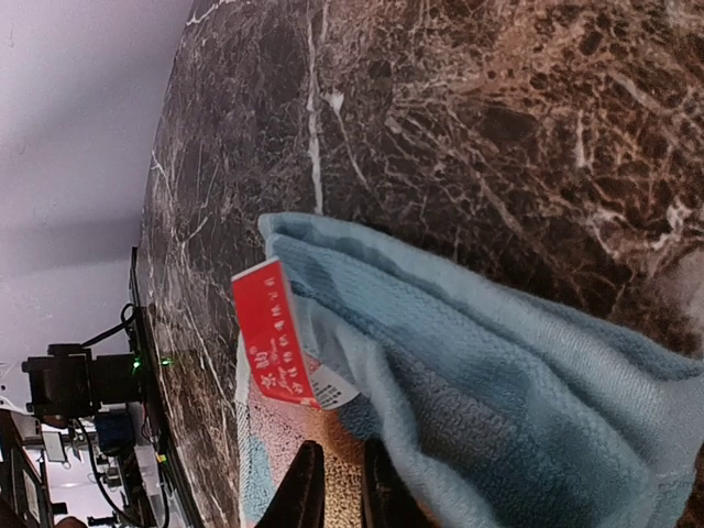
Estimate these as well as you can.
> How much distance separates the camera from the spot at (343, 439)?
0.092 meters
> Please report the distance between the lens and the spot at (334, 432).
0.096 meters
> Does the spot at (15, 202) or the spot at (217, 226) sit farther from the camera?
the spot at (15, 202)
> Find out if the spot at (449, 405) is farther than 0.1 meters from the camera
no
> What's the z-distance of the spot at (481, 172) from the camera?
0.076 meters
